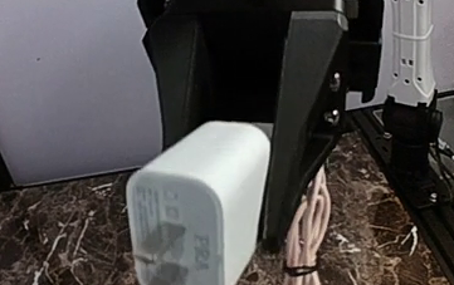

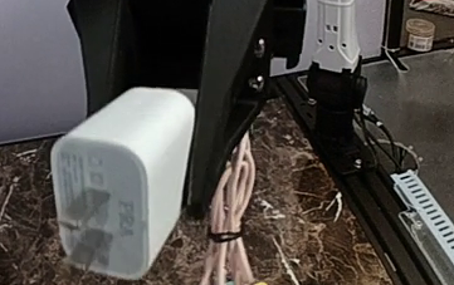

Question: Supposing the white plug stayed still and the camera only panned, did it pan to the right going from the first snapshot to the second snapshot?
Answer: yes

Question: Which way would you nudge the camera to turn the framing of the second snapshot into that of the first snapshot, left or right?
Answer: left

